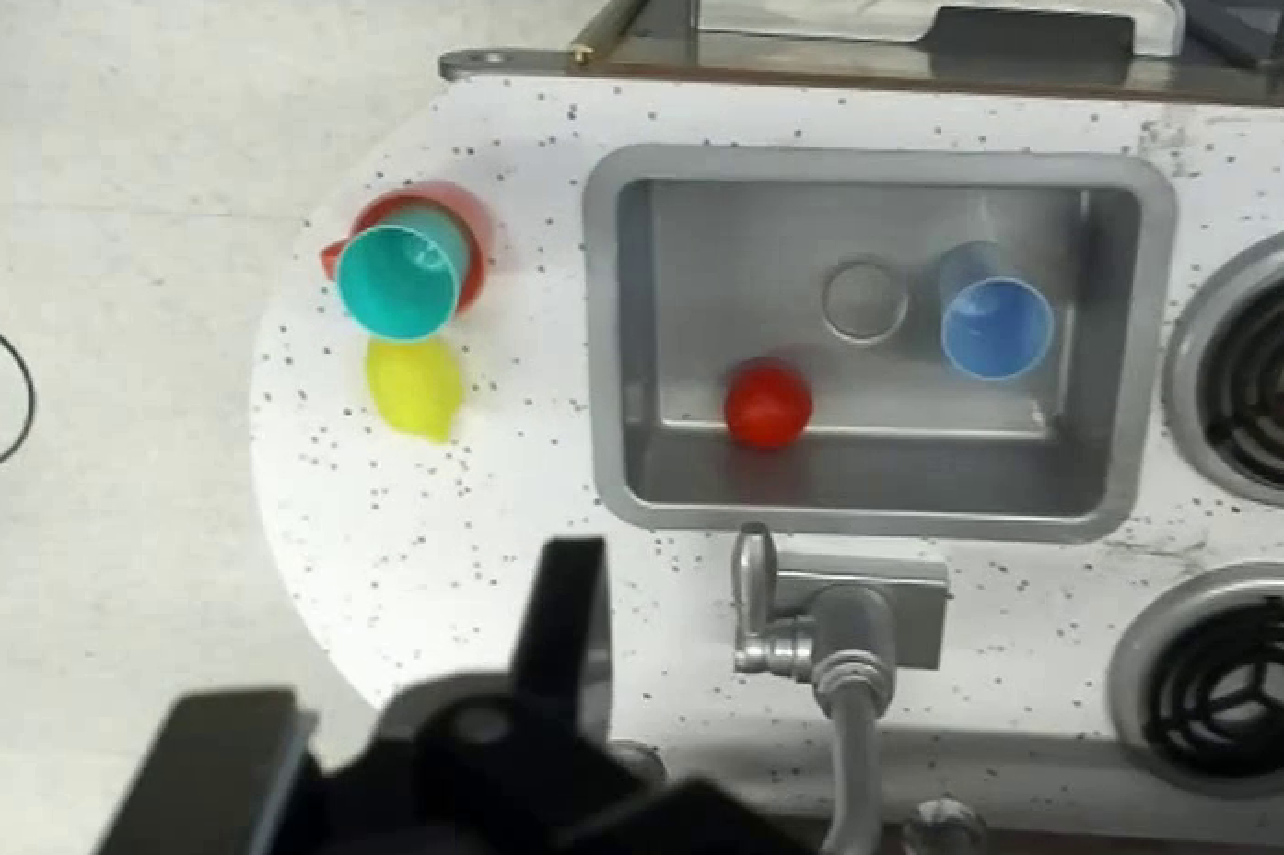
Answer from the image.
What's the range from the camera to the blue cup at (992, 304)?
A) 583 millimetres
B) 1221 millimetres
A) 583 millimetres

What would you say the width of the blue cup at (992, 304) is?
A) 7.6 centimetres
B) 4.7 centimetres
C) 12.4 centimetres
B) 4.7 centimetres

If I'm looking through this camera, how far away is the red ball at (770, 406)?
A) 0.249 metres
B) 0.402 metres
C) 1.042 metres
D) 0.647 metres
D) 0.647 metres

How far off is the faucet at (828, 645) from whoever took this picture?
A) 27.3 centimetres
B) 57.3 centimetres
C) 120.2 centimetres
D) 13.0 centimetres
B) 57.3 centimetres

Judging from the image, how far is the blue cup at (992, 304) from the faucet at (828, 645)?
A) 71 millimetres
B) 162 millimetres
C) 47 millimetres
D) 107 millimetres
B) 162 millimetres

